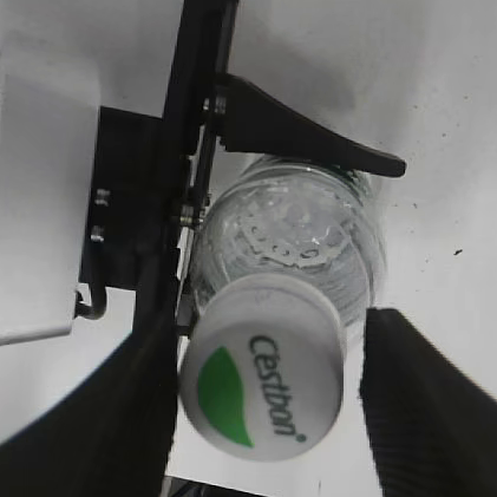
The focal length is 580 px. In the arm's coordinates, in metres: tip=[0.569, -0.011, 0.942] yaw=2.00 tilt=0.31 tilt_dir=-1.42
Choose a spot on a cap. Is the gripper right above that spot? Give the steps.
Cap: at (263, 378)
Spot straight below the gripper: (271, 353)
Gap right in the picture ≈ 0.003 m
Gap up in the picture ≈ 0.003 m
Picture right, in the arm's axes = (cos(yaw), sin(yaw)) = (cos(2.00), sin(2.00)) = (-0.416, 0.909)
Picture up, in the arm's axes = (-sin(yaw), cos(yaw)) = (-0.909, -0.416)
Move = gap right · picture right + gap up · picture up = 0.003 · (-0.416, 0.909) + 0.003 · (-0.909, -0.416) = (-0.004, 0.001) m
Goal = tip + move = (0.569, -0.011) + (-0.004, 0.001) = (0.565, -0.010) m
Distance to move = √((-0.004)² + 0.001²) = 0.004 m
Lined up (within 0.02 m)? 0.004 < 0.02, so yes
